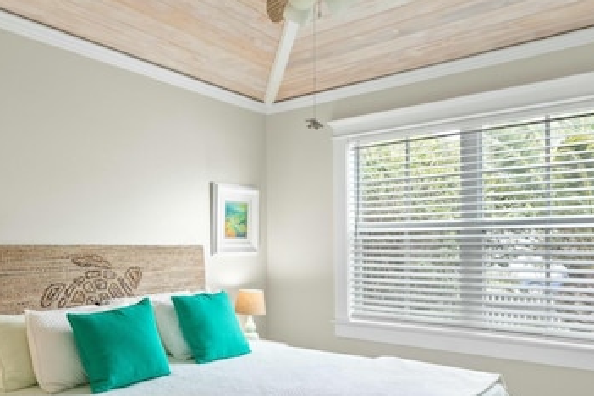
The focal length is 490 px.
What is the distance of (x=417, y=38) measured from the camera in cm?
354

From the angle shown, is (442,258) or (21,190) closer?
(21,190)

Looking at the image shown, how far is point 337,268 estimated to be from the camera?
4.20m

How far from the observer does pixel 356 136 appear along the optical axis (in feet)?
13.8

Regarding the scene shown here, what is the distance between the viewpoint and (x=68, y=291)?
9.06 feet

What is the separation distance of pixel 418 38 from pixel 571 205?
142cm

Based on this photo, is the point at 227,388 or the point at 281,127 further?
the point at 281,127

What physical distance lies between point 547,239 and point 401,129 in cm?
125

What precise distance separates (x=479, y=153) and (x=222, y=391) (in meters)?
2.50

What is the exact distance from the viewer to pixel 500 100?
12.0 ft

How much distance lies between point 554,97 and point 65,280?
325 centimetres

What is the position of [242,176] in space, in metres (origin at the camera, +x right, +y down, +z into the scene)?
(-0.50, -0.18, 4.39)

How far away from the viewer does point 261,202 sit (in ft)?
15.0

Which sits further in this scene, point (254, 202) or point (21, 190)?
point (254, 202)

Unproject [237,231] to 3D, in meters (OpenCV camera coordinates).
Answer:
(-0.53, 0.30, 4.27)

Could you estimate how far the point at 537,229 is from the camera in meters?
3.47

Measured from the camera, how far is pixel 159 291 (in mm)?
3384

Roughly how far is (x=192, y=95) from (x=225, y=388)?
8.10 ft

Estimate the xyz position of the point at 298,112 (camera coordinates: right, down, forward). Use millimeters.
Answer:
(-19, -742, 4555)

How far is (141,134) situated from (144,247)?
823 mm

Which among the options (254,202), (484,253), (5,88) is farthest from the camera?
(254,202)

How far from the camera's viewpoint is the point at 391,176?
408cm

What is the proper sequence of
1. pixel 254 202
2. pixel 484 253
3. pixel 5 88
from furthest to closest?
pixel 254 202 > pixel 484 253 > pixel 5 88
